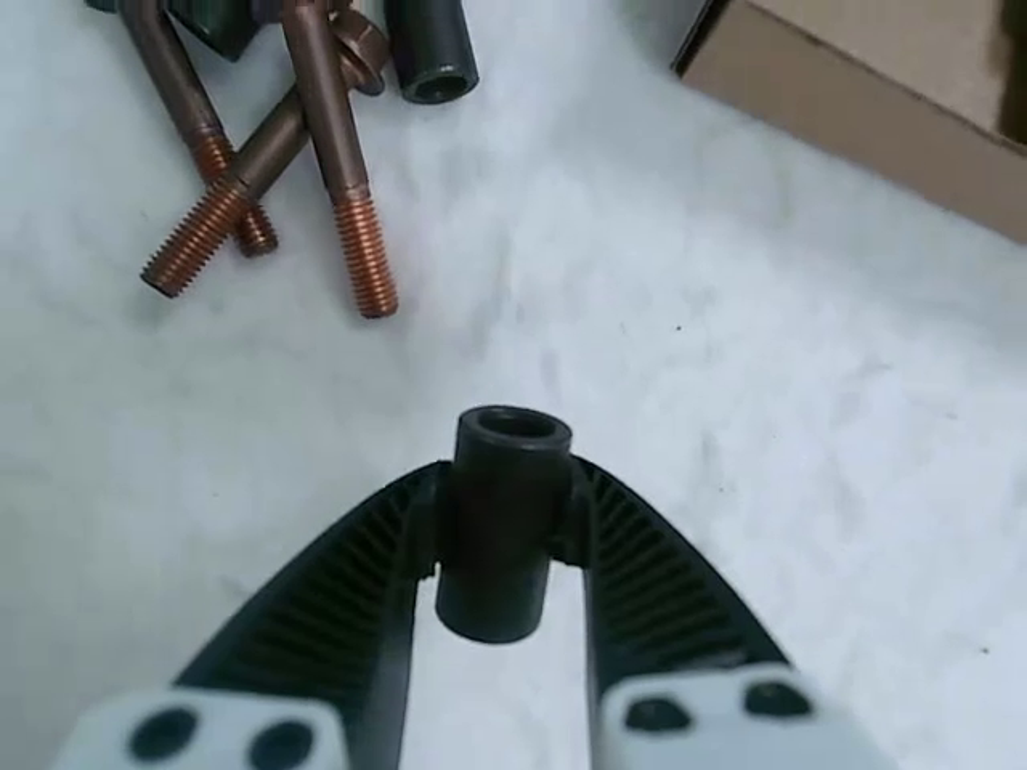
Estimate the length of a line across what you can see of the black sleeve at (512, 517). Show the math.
Physical size ≈ 4.0 cm
Edges: (510, 642), (514, 408)
Apparent size = sqrt((514 - 510)^2 + (642 - 408)^2) = 234 px
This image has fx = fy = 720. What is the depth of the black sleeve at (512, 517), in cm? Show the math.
Depth = focal length * physical size / apparent size = 720 * 4.0 / 234 = 12.3 cm
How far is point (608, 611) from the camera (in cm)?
9.4
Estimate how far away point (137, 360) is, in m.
0.173
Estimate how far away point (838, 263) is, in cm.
17.8
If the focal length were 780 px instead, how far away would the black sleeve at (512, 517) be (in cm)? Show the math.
Depth = focal length * physical size / apparent size = 780 * 4.0 / 234 = 13.3 cm
